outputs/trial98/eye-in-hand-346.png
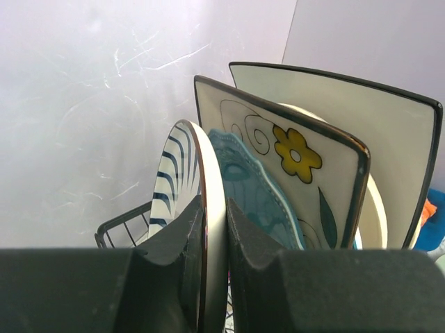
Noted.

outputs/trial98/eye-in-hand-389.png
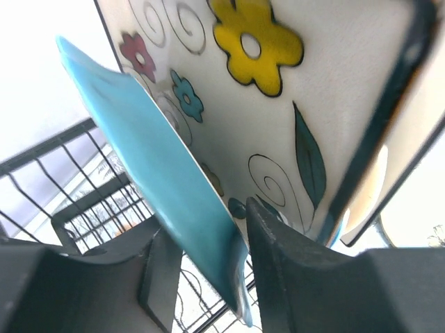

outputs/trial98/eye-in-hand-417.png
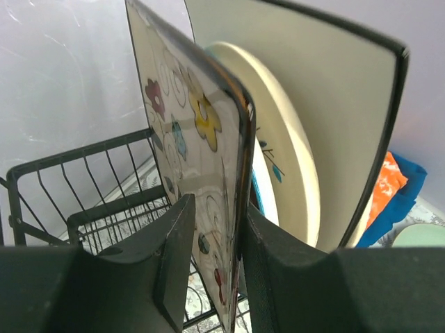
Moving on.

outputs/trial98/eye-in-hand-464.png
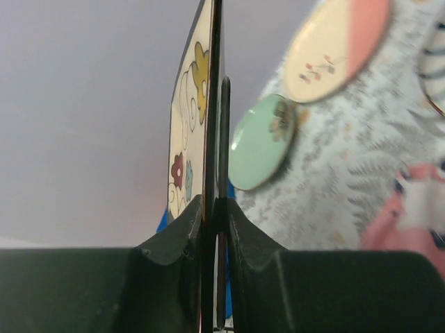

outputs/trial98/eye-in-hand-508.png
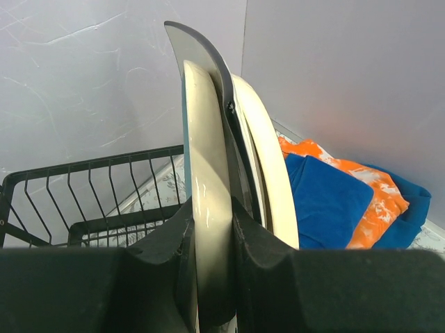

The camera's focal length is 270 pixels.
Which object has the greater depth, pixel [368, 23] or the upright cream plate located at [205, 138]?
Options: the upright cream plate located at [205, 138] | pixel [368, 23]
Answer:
pixel [368, 23]
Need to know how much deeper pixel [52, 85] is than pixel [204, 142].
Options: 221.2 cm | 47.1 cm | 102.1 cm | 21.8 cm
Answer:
21.8 cm
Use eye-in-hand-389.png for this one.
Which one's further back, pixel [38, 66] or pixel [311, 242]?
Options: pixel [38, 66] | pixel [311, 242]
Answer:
pixel [38, 66]
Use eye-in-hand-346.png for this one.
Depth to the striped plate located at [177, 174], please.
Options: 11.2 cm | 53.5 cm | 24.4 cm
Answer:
24.4 cm
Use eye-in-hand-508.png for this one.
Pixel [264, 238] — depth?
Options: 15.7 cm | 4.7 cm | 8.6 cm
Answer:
8.6 cm
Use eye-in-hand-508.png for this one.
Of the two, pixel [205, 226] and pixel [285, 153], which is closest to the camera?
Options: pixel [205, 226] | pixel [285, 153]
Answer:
pixel [205, 226]
